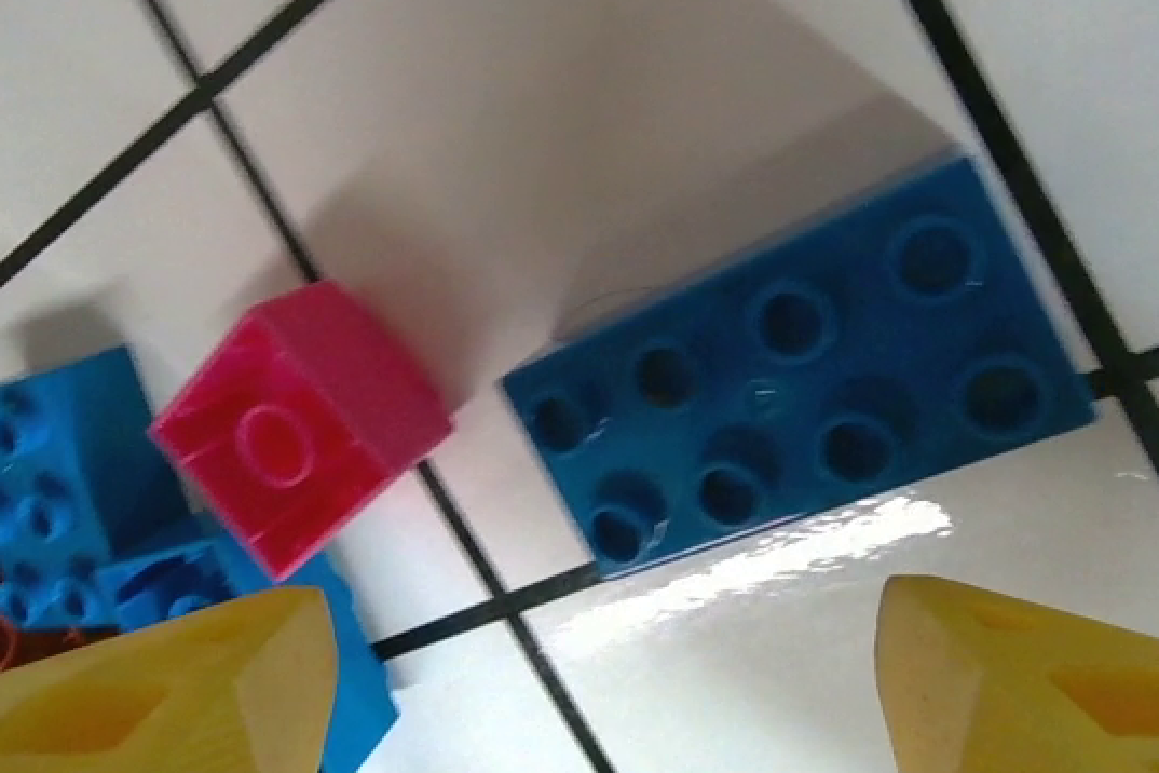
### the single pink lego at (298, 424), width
3.8 centimetres

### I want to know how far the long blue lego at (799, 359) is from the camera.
9.8 centimetres

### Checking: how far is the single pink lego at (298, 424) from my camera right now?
12.2 centimetres

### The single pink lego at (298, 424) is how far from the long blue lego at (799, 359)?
7.1 centimetres

